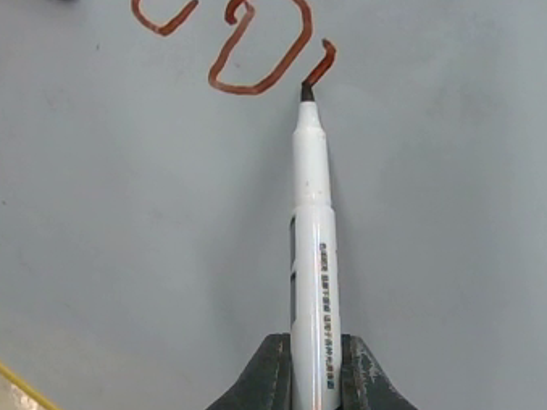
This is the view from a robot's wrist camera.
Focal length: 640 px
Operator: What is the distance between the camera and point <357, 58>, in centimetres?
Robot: Roughly 15 cm.
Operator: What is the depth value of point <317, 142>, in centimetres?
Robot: Roughly 15 cm.
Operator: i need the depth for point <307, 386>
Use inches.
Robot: Roughly 4 in.
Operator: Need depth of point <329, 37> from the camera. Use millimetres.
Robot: Roughly 146 mm.
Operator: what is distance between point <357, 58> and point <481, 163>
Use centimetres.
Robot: Roughly 4 cm.
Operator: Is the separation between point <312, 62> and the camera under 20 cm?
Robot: Yes.
